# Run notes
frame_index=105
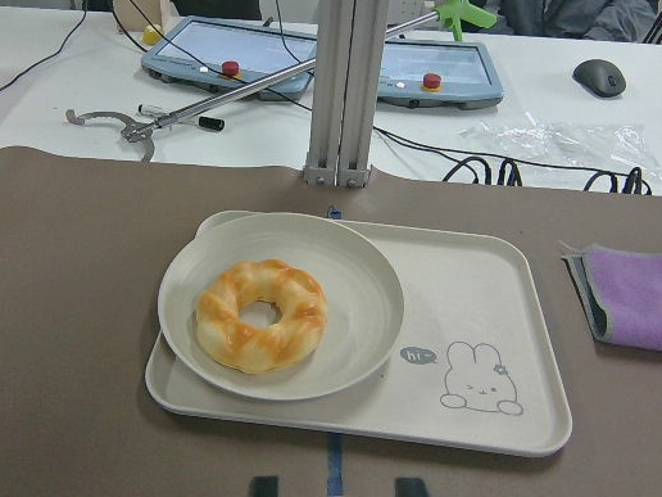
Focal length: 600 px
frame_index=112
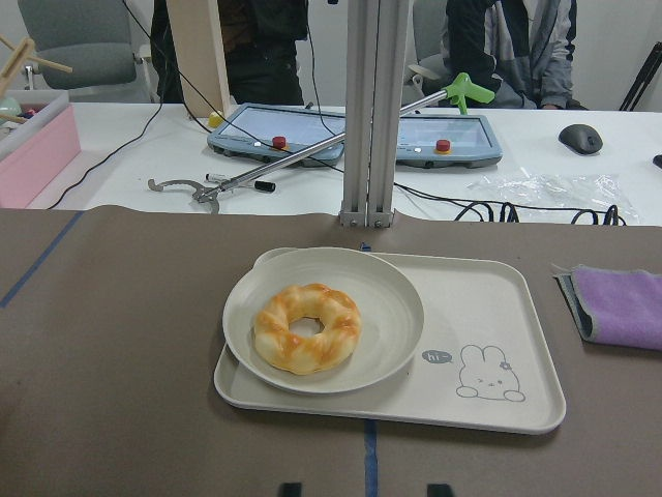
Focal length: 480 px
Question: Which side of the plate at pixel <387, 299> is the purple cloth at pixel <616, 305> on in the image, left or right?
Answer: Right.

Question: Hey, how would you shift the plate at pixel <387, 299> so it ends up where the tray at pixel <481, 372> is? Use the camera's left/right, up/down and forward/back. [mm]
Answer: 80 mm right; 61 mm down; 65 mm back.

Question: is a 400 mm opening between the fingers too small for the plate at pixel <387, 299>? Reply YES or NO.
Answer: NO.

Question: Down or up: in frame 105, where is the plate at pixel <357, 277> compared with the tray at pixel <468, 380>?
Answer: Up.

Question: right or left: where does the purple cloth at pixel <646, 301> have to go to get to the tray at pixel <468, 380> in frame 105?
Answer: Left.

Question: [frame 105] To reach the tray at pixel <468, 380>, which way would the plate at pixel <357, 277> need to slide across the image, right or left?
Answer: Right.

